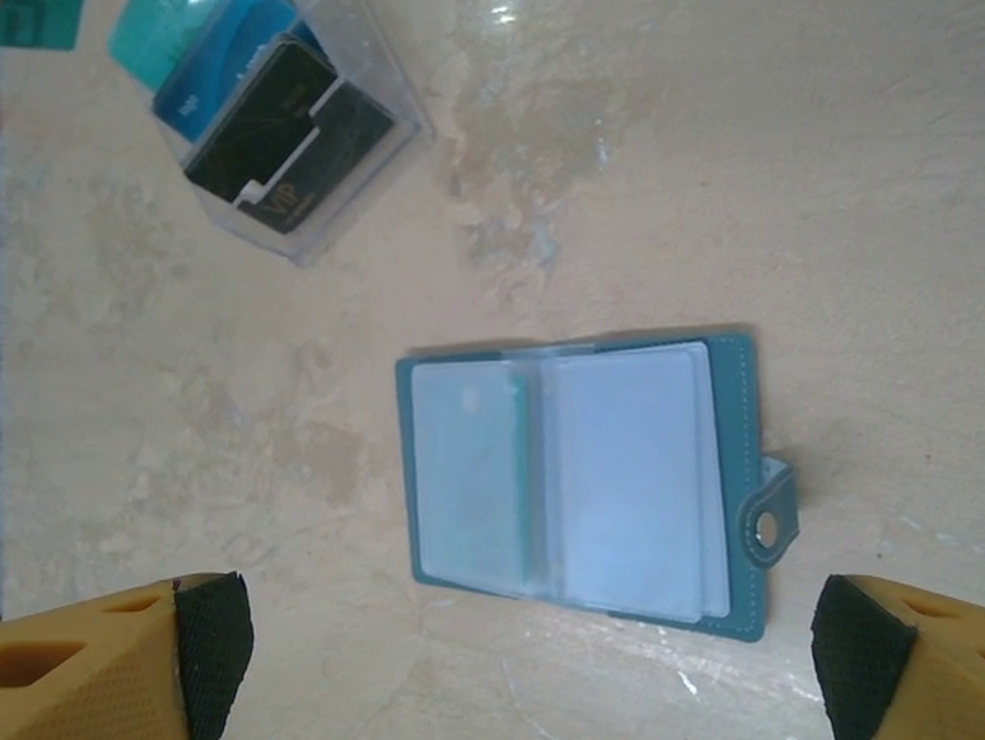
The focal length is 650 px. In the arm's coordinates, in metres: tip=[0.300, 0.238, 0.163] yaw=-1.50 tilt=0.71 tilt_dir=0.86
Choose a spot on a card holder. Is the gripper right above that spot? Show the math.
Card holder: at (577, 473)
Spot straight below the gripper: (756, 478)
Error right in the image ~ -0.065 m
Error up in the image ~ -0.002 m
Image right, in the arm's axes = (cos(yaw), sin(yaw)) = (cos(-1.50), sin(-1.50)) = (0.071, -0.997)
Image up, in the arm's axes = (-sin(yaw), cos(yaw)) = (0.997, 0.071)
Move = error right * image right + error up * image up = -0.065 * (0.071, -0.997) + (-0.002) * (0.997, 0.071) = (-0.007, 0.065) m
New position = tip + move = (0.300, 0.238) + (-0.007, 0.065) = (0.293, 0.303) m
Distance to move = sqrt((-0.007)**2 + 0.065**2) = 0.065 m
Lined up (within 0.02 m)? 0.065 >= 0.02, so no
